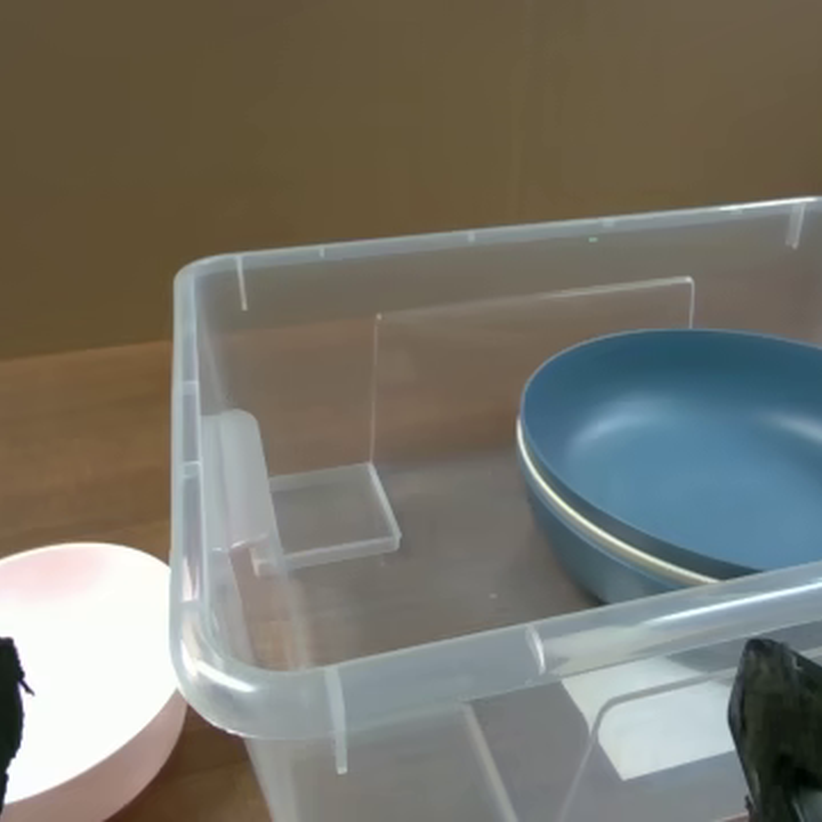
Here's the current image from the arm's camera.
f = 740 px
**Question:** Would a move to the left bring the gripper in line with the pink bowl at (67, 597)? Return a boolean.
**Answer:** true

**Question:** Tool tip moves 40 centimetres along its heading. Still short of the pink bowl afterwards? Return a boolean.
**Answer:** false

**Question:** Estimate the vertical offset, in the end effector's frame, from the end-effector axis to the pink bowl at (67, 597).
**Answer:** down by 13.5 centimetres

